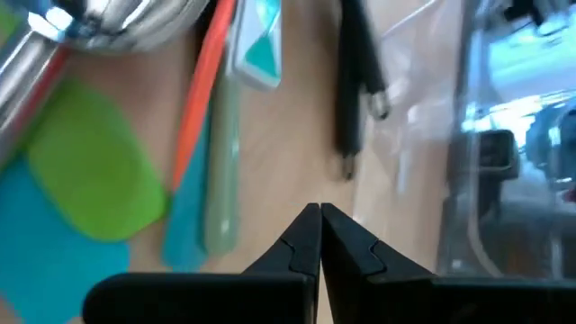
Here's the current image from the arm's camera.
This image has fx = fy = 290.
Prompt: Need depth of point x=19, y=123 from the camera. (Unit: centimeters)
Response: 10.0 cm

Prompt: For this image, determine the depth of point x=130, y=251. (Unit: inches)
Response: 4.9 in

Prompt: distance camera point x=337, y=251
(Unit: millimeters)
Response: 76 mm

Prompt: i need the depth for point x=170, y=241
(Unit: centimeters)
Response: 13.5 cm

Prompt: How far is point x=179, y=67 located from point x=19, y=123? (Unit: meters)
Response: 0.069 m

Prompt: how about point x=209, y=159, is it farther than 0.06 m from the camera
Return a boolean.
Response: True

